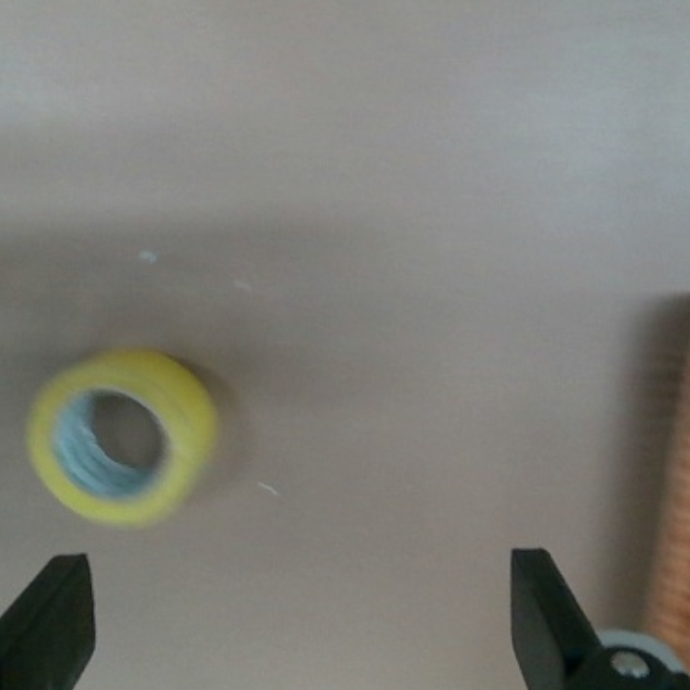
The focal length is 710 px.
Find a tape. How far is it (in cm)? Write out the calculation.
Pixel: (114, 494)
Edge pixels: (45, 383), (195, 483)
Apparent size = √((195 − 45)² + (483 − 383)²) = 180 px
Actual size ≈ 11.4 cm
Distance = focal length × actual size / apparent size = 710 × 11.4 / 180 = 45.0 cm
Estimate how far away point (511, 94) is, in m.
0.432
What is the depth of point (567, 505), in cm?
47.2
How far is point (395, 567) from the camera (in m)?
0.494
